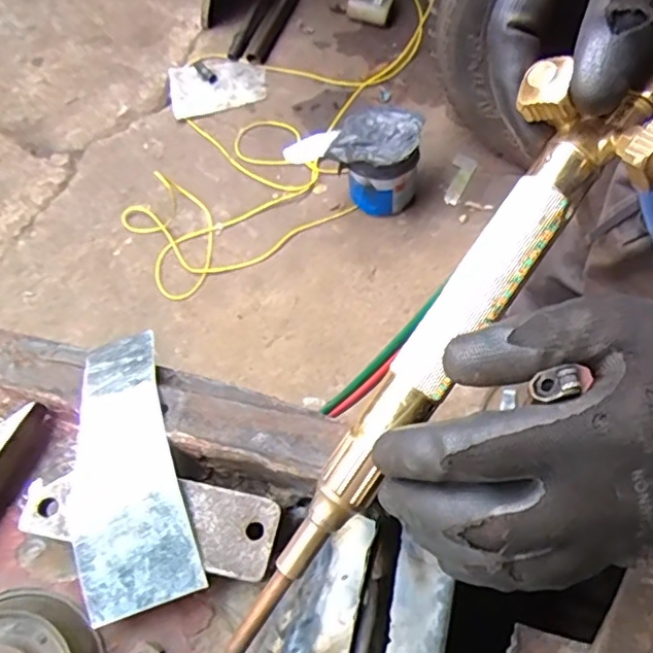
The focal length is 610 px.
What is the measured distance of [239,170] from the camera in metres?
1.670

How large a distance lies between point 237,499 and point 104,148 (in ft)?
5.289

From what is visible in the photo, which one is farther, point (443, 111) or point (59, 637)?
point (443, 111)

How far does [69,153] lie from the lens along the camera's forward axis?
1.674m

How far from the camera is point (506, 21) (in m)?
0.243

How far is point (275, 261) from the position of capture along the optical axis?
1.510m

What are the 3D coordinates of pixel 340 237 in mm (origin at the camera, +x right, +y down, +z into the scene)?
(39, -225, 1538)

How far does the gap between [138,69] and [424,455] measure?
196.6 cm

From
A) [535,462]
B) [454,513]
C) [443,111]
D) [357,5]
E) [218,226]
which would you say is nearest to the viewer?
[535,462]

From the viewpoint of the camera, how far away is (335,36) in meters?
1.924

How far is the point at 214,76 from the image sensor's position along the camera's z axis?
1816 millimetres

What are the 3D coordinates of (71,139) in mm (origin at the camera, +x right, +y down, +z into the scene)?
(-666, -497, 1699)

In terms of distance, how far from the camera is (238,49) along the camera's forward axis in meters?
1.886

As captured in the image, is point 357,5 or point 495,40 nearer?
point 495,40

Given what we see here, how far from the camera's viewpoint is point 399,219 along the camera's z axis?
1557 mm

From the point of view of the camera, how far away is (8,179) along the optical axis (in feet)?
5.339

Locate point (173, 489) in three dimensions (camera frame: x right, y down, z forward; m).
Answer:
(-0.071, 0.077, 0.300)

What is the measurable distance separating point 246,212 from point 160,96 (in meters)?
0.520

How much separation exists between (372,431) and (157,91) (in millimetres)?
1797

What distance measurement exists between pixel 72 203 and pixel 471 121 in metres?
1.020

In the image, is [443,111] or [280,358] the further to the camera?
[443,111]

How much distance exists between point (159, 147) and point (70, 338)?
60.9cm

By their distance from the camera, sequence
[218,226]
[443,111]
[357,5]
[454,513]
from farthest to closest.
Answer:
[357,5], [443,111], [218,226], [454,513]
